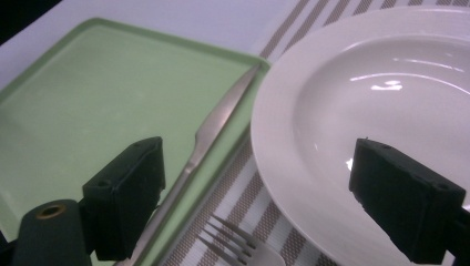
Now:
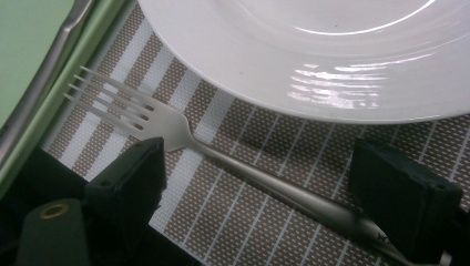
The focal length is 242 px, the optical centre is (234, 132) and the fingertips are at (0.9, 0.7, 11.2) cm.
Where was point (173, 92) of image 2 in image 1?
[270, 233]
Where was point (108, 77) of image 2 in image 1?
[214, 211]
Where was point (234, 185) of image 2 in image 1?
out of view
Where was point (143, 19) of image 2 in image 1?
[249, 159]
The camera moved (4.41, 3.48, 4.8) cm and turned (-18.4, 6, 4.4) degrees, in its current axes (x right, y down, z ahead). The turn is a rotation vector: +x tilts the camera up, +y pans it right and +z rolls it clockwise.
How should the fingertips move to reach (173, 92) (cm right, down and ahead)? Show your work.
In image 1: (270, 233)
Lens distortion: small
With the camera's turn undone = (270, 233) rotated by (18.4, -6, -4.4) degrees = (247, 148)
Disparity in x = 247 - 173 = 74 px
Pixels from centre = 247 - 234 = 13 px
Depth = (focal length * move right - pixels from centre * move ahead) / disparity = (242 * 4.41 - 13 * 4.8) / 74 = (1067.22 - 62.4) / 74 = 1004.82 / 74 = 13.6 cm
Right of the camera = (x - centre x) * depth / focal length = (173 - 234) * 13.6 / 242 = -3.4 cm
Down from the camera = (y - centre y) * depth / focal length = (92 - 132) * 13.6 / 242 = -2.2 cm
Offset = (right, down, depth) - fingertips = (-3.4, -2.2, 13.6) - (0.9, 0.7, 11.2) = (-4.3, -2.9, 2.4) cm
Between the fingers? no
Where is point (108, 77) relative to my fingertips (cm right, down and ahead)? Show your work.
In image 1: (214, 211)
Lens distortion: small
With the camera's turn undone = (214, 211) rotated by (18.4, -6, -4.4) degrees = (193, 133)
Disparity in x = 193 - 108 = 85 px
Pixels from centre = 193 - 234 = -41 px
Depth = (focal length * move right - pixels from centre * move ahead) / disparity = (242 * 4.41 - (-41) * 4.8) / 85 = (1067.22 - (-196.8)) / 85 = 1264.02 / 85 = 14.9 cm
Right of the camera ≈ -7.9 cm
Down from the camera ≈ -3.5 cm
Offset = (right, down, depth) - fingertips = (-7.9, -3.5, 14.9) - (0.9, 0.7, 11.2) = (-8.8, -4.2, 3.7) cm
Between the fingers? no
